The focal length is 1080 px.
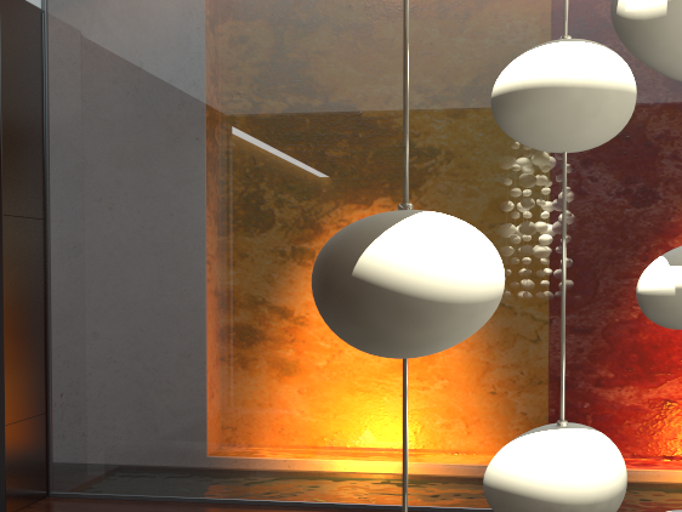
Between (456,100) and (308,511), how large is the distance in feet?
6.68

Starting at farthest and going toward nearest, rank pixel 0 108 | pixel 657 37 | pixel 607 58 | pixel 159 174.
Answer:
1. pixel 159 174
2. pixel 0 108
3. pixel 657 37
4. pixel 607 58

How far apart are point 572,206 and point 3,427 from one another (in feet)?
9.12

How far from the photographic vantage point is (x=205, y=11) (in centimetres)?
521

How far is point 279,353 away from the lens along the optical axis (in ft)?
16.8

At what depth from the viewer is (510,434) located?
4.96 m

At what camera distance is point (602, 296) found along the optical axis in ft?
16.1

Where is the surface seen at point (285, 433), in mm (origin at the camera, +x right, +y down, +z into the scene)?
(-265, 854, 5126)

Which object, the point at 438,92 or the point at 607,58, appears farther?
the point at 438,92

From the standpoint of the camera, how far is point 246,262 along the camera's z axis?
5168mm

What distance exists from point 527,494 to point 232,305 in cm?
466

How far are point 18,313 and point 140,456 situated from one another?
92 cm

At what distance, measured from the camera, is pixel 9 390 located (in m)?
4.90

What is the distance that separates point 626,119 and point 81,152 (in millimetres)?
4949

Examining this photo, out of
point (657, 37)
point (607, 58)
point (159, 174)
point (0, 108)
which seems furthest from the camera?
point (159, 174)

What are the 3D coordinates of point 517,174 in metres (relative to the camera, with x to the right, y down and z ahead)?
(0.81, -0.37, 4.97)

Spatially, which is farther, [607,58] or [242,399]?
[242,399]

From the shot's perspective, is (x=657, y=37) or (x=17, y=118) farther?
(x=17, y=118)

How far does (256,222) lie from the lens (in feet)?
16.9

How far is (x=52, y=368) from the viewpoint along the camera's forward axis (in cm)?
532

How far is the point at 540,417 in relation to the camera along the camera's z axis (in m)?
4.94

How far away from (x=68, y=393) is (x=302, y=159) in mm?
1645

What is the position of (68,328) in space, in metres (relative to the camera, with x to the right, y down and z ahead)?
(-1.35, 0.36, 5.30)
